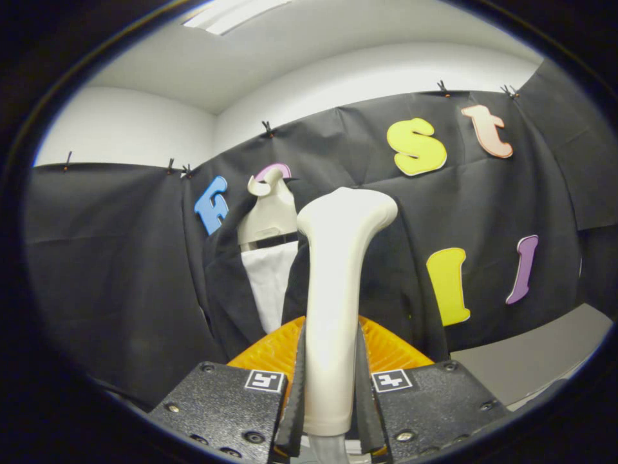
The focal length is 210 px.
closer to viewer the pale mannequin form @ (x=268, y=216) vs the point at (x=482, y=209) = the pale mannequin form @ (x=268, y=216)
Euclidean distance the point at (x=397, y=160) to the pale mannequin form @ (x=268, y=216) = 511 millimetres
the point at (x=326, y=372) vs the point at (x=397, y=160) closest = the point at (x=326, y=372)
the point at (x=210, y=290) distance from viewpoint = 311 millimetres
the point at (x=324, y=346) distance to camera = 98 millimetres
